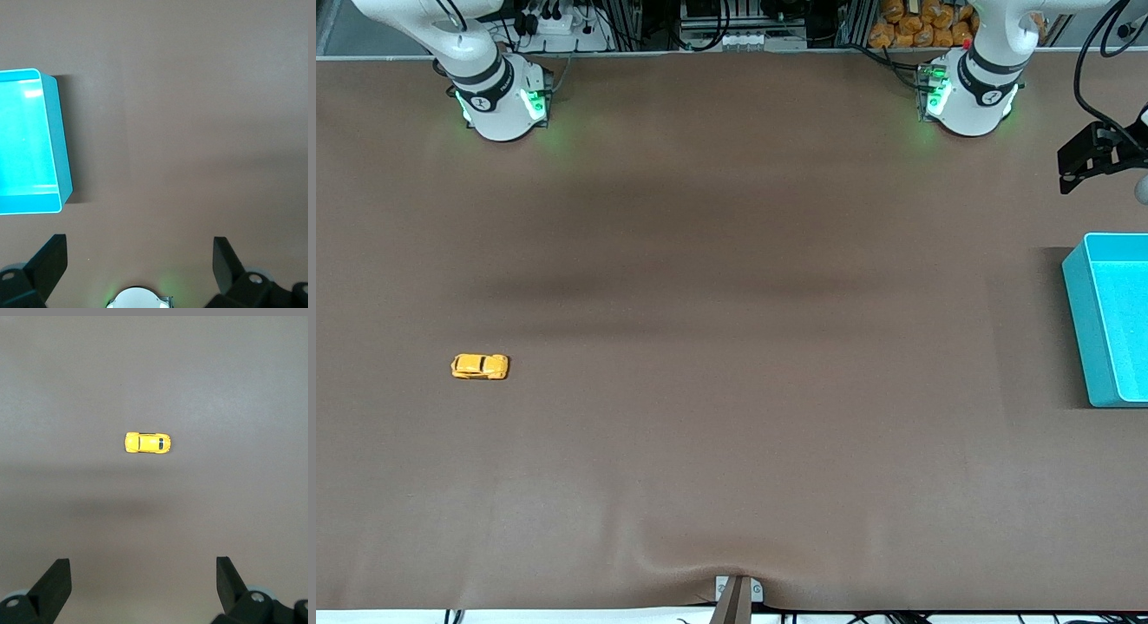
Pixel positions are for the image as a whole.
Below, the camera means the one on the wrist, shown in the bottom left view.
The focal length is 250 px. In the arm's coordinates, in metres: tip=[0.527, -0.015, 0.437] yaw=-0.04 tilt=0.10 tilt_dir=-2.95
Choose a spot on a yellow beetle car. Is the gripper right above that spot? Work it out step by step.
Yellow beetle car: pixel (147, 442)
Where the gripper would land: (171, 470)
Error right in the image ≈ -0.052 m
Error up in the image ≈ 0.070 m
Image right, in the arm's axes = (cos(yaw), sin(yaw)) = (cos(-0.04), sin(-0.04)) = (0.999, -0.040)
Image up, in the arm's axes = (-sin(yaw), cos(yaw)) = (0.040, 0.999)
Move = error right × image right + error up × image up = -0.052 × (0.999, -0.040) + 0.070 × (0.040, 0.999) = (-0.049, 0.072) m
Goal = tip + move = (0.527, -0.015) + (-0.049, 0.072) = (0.478, 0.057) m
Distance to move = √((-0.049)² + 0.072²) = 0.087 m
Lined up (within 0.02 m)? 0.087 ≥ 0.02, so no
